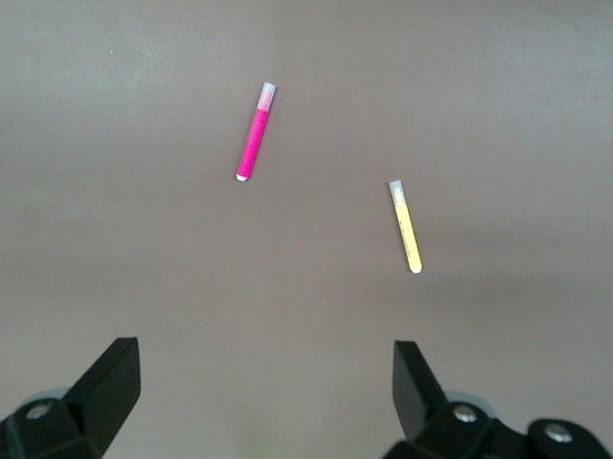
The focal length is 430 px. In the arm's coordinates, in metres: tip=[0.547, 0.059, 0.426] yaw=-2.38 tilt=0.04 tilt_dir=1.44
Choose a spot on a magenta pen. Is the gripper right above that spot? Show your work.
Magenta pen: pixel (268, 90)
Where the gripper would land: (297, 193)
Offset right in the picture ≈ -0.036 m
Offset up in the picture ≈ 0.138 m
Picture right, in the arm's axes = (cos(yaw), sin(yaw)) = (cos(-2.38), sin(-2.38)) = (-0.724, -0.690)
Picture up, in the arm's axes = (-sin(yaw), cos(yaw)) = (0.690, -0.724)
Move = offset right × picture right + offset up × picture up = -0.036 × (-0.724, -0.690) + 0.138 × (0.690, -0.724) = (0.121, -0.075) m
New position = tip + move = (0.547, 0.059) + (0.121, -0.075) = (0.668, -0.016) m
Distance to move = √(0.121² + (-0.075)²) = 0.142 m
Lined up (within 0.02 m)? 0.142 ≥ 0.02, so no
